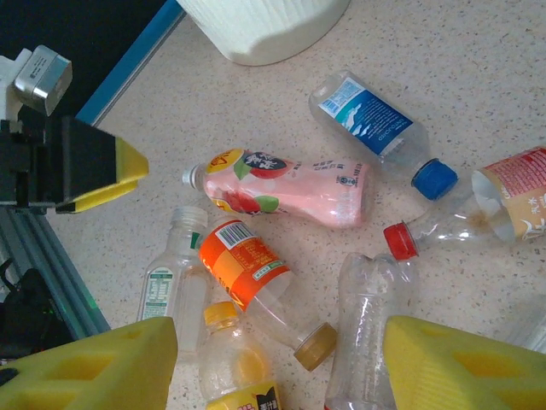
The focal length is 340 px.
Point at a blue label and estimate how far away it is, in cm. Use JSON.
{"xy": [364, 115], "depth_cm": 30.4}
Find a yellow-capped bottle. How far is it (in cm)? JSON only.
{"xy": [235, 375], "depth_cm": 28.1}
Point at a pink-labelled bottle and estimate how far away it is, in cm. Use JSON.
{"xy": [328, 192], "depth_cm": 29.0}
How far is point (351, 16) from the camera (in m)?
0.425
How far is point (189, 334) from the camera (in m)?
0.358
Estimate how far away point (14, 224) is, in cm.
58.4
